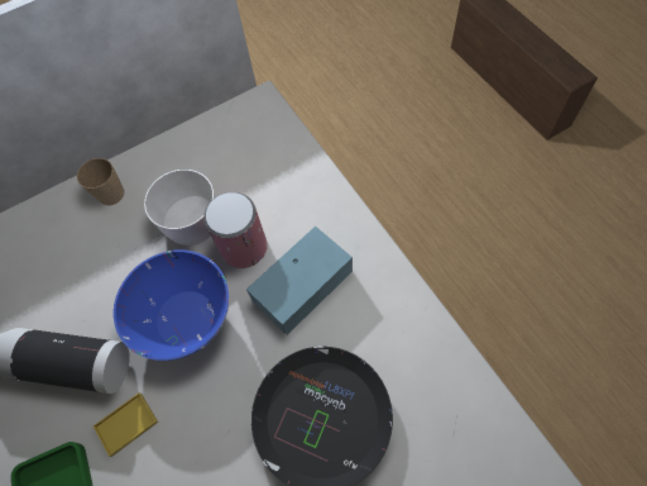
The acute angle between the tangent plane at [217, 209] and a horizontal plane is 0 degrees.
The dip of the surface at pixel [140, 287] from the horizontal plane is 65 degrees.
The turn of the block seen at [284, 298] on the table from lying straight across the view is 45 degrees.
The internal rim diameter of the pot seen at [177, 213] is 10 cm.
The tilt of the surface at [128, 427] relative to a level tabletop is 0 degrees.
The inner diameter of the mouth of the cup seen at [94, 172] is 5 cm.
